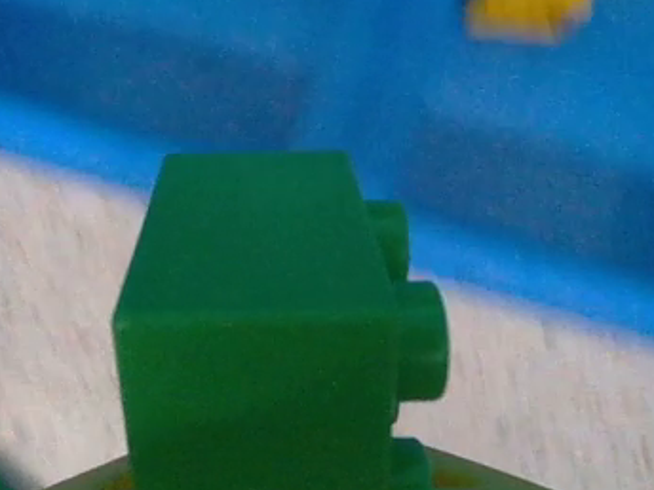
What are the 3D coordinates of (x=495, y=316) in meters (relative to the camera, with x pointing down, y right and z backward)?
(0.024, 0.056, -0.258)

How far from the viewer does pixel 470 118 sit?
0.832ft

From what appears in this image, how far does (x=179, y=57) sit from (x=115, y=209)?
0.057 metres

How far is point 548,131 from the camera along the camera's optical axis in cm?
25.5

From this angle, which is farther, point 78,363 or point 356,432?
point 78,363

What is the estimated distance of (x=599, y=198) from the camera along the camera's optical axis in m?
0.256

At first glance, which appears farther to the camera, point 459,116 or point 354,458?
point 459,116

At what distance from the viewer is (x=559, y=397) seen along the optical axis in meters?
0.259

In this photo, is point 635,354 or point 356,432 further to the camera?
point 635,354

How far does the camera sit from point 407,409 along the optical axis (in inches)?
10.13

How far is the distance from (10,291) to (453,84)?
0.168m

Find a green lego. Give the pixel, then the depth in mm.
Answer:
(263, 373), 50 mm

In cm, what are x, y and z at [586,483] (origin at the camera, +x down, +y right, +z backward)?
(8.0, 8.7, -26.0)

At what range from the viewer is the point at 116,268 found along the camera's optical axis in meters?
0.254

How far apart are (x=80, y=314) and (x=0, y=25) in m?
0.103

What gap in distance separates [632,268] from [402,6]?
0.383 feet

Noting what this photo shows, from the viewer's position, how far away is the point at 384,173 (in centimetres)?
25.2

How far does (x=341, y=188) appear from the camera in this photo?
6.9cm
